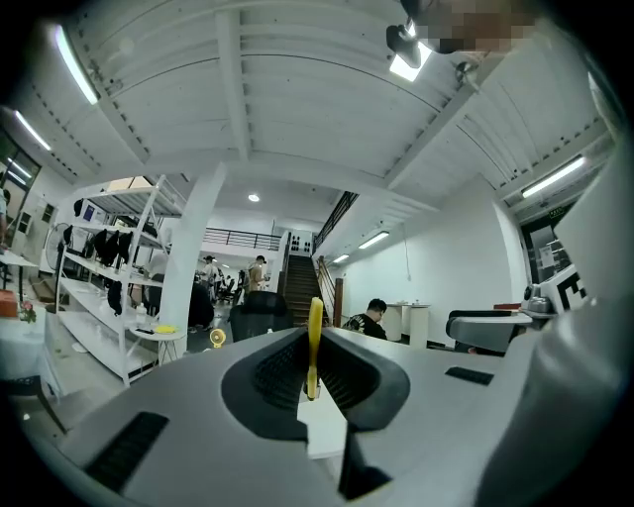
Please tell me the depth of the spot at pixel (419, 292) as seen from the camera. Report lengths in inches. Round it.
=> About 100 inches
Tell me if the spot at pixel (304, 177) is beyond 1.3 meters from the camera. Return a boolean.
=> True
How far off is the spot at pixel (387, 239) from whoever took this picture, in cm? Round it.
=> About 369 centimeters
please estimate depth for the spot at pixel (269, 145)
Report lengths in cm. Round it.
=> About 163 centimeters
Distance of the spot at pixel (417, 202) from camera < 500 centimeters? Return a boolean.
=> True
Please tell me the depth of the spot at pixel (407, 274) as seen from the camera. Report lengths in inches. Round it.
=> About 115 inches
